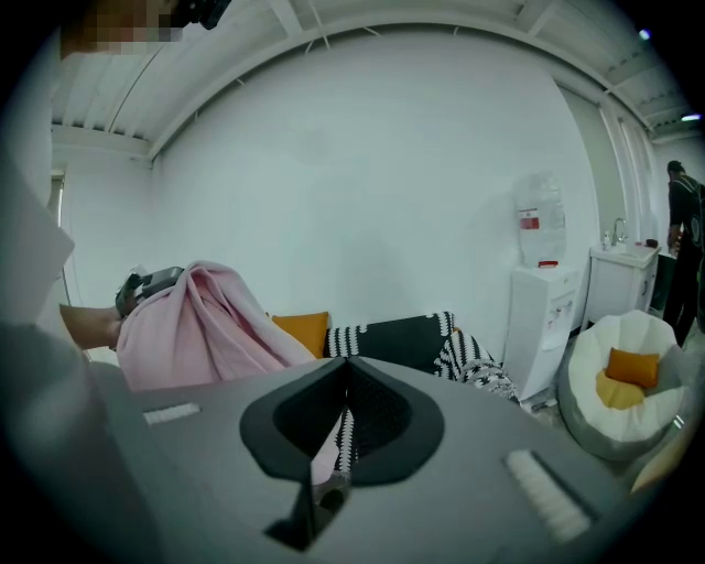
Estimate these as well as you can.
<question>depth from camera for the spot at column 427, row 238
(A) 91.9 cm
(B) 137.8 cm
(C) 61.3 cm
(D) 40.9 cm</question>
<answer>A</answer>
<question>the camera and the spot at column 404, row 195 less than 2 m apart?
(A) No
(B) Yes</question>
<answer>B</answer>
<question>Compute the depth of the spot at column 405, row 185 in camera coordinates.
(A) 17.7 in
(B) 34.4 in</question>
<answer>B</answer>
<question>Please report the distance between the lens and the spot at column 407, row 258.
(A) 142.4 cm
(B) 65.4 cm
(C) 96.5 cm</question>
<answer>C</answer>
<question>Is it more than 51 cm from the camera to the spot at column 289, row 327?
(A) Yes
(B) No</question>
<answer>A</answer>
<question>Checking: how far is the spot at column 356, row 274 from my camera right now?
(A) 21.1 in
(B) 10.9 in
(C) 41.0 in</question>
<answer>C</answer>
